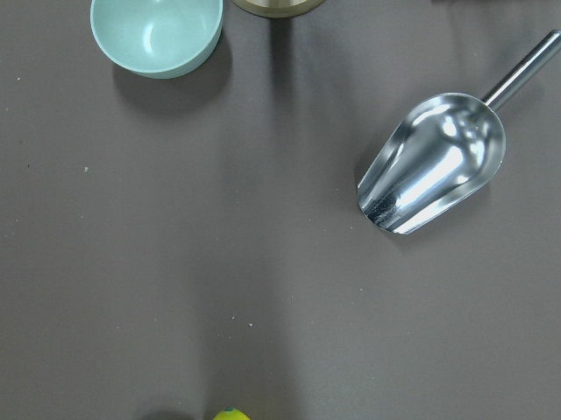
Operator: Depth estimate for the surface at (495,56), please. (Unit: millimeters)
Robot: 422 mm
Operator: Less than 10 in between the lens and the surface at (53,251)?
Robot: no
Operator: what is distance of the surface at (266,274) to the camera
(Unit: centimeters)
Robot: 41.8 cm
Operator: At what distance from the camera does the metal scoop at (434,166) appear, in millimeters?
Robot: 392 mm
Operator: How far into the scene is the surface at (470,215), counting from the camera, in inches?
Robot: 16.0 in
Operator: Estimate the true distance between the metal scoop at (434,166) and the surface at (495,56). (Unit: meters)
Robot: 0.144 m
